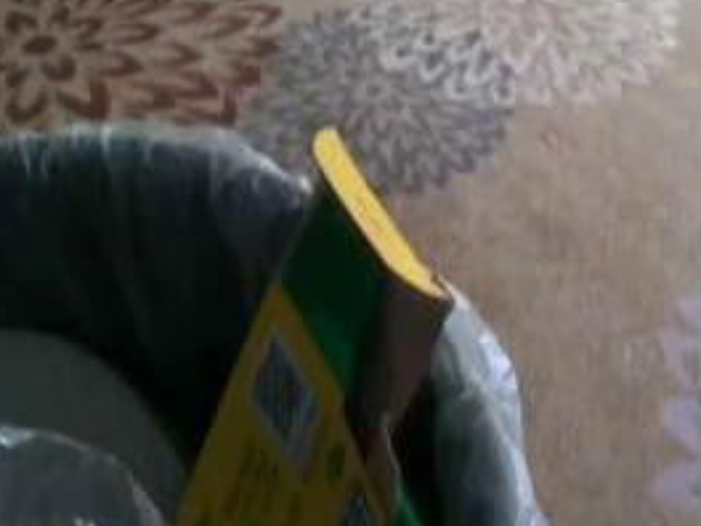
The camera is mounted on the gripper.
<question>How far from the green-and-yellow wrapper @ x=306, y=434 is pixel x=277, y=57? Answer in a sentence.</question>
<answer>The straight-line distance between pixel x=277, y=57 and the green-and-yellow wrapper @ x=306, y=434 is 90.9cm.</answer>
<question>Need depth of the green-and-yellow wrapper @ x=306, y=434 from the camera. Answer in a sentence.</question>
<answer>The green-and-yellow wrapper @ x=306, y=434 sits 18.7cm from the camera.</answer>
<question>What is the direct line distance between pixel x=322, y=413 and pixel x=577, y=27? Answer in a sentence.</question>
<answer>The real-world distance between pixel x=322, y=413 and pixel x=577, y=27 is approximately 99.5cm.</answer>
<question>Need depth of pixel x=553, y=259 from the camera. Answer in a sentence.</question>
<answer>From the viewpoint of this photo, pixel x=553, y=259 is 81.2cm away.</answer>
